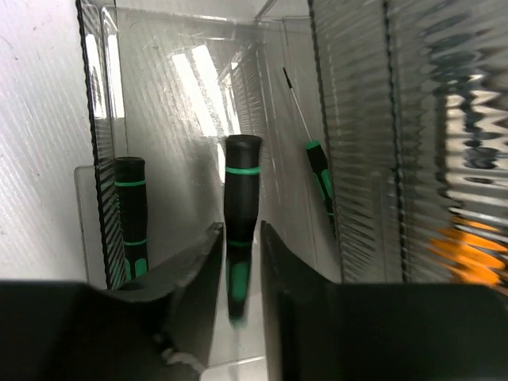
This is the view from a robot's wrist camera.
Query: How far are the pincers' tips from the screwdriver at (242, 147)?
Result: 44mm
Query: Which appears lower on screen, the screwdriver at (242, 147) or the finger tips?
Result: the finger tips
